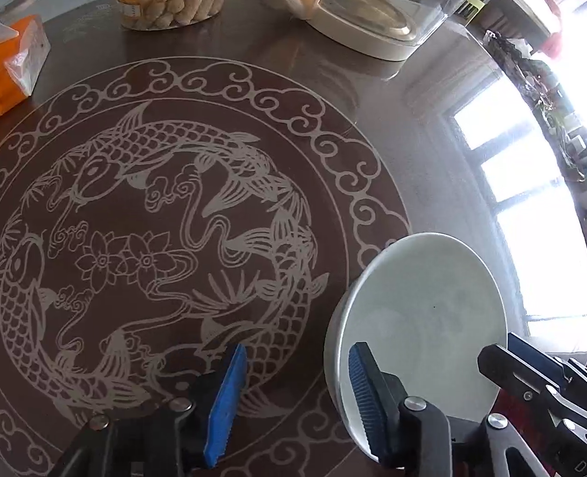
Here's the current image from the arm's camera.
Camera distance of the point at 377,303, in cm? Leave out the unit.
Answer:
14.8
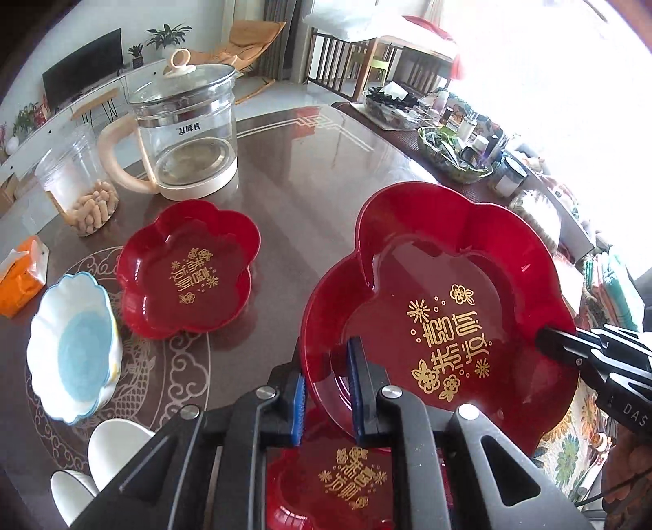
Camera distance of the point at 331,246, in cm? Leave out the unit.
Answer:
32.5
